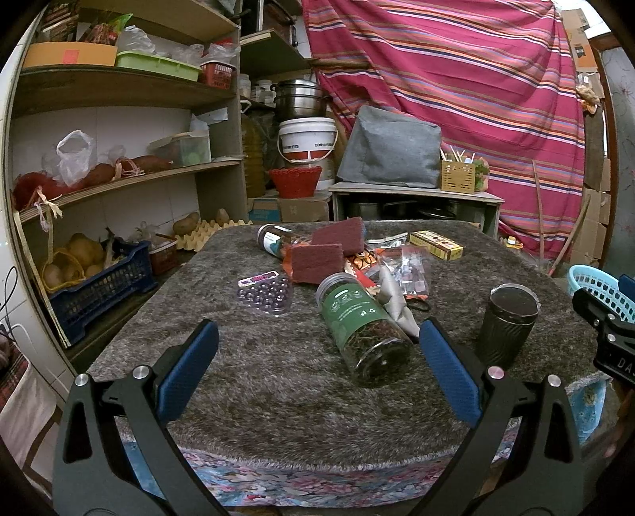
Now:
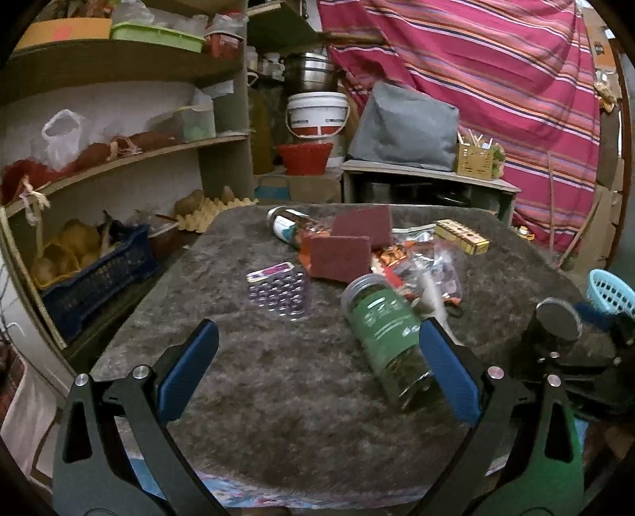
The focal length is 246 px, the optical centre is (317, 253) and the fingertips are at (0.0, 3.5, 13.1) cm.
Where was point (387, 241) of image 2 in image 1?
[359, 247]
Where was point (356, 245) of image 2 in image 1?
[330, 251]
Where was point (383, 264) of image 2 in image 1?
[356, 268]
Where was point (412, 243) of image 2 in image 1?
[383, 250]
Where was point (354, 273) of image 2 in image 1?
[329, 276]
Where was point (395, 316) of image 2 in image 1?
[356, 302]
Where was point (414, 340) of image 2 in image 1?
[369, 319]
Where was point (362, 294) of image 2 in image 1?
[330, 289]
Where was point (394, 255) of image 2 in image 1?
[366, 260]
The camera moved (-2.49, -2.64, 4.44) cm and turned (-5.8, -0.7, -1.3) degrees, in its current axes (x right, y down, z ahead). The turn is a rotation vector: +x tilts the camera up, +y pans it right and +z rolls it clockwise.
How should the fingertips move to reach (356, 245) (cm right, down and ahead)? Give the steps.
In image 1: (330, 251)
Lens distortion: small
With the camera's turn undone = (330, 251) rotated by (5.8, 0.7, 1.3) degrees = (333, 226)
Parallax in x = 333 - 356 = -23 px
Pixels from centre = 333 - 317 = 16 px
Depth = (focal length * move right - pixels from centre * move ahead) / parallax = (246 * (-2.49) - 16 * 4.44) / (-23) = (-612.54 - 71.04) / (-23) = -683.58 / (-23) = 29.7 cm
Right of the camera = (x - centre x) * depth / focal length = (356 - 317) * 29.7 / 246 = 4.7 cm
Down from the camera = (y - centre y) * depth / focal length = (245 - 253) * 29.7 / 246 = -1.0 cm
From the fingertips = (right, down, depth) - fingertips = (4.7, -1.0, 29.7) - (0.0, 3.5, 13.1) = (4.7, -4.5, 16.6) cm
Is that point where the fingertips would close? no
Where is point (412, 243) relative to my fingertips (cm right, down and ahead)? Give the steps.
In image 1: (383, 250)
Lens distortion: too large to triangulate
Depth by eye ≈ 32.5 cm
Right of the camera ≈ 13.3 cm
Down from the camera ≈ -1.3 cm
From the fingertips = (right, down, depth) - fingertips = (13.3, -1.3, 32.5) - (0.0, 3.5, 13.1) = (13.3, -4.8, 19.4) cm
Is that point where the fingertips would close? no
